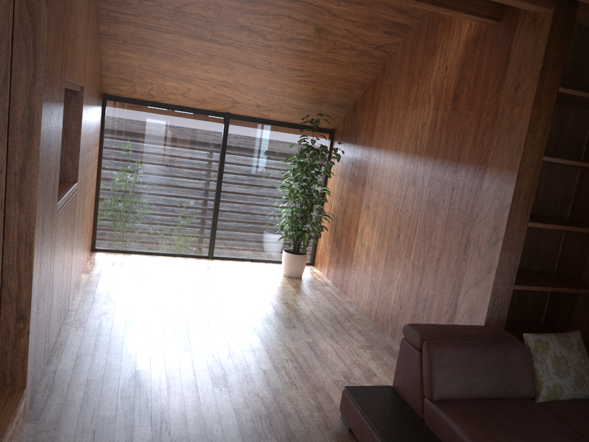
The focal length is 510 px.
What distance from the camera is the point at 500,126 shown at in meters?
3.00

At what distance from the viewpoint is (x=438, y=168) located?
11.8ft

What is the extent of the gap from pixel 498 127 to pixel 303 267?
2717mm

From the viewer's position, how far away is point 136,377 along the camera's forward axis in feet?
9.37

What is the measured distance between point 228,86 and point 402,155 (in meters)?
1.82

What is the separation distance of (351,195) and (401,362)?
2486 mm

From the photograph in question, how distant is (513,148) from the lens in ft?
9.42

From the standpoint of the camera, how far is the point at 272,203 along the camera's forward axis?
5599 mm

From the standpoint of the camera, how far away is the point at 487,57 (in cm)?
317

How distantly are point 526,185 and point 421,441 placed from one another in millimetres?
1499

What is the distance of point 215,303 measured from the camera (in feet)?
13.8

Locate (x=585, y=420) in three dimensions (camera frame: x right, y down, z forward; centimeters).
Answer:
(136, 95, 246)

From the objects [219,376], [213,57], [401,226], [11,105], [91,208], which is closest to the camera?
[11,105]

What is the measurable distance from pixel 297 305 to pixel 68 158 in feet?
7.08

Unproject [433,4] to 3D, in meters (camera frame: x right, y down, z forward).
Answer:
(0.75, -1.26, 2.94)

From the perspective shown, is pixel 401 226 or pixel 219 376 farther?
pixel 401 226

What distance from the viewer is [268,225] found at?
18.5 ft

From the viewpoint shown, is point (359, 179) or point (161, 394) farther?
point (359, 179)

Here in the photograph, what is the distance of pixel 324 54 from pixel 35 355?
321 cm

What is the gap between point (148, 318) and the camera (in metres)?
3.69

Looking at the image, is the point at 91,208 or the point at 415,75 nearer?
the point at 415,75

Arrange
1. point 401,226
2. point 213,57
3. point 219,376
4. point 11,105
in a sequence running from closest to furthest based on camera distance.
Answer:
point 11,105 → point 219,376 → point 401,226 → point 213,57

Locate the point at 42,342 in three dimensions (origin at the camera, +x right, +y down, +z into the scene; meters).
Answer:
(-1.34, 0.61, 2.63)
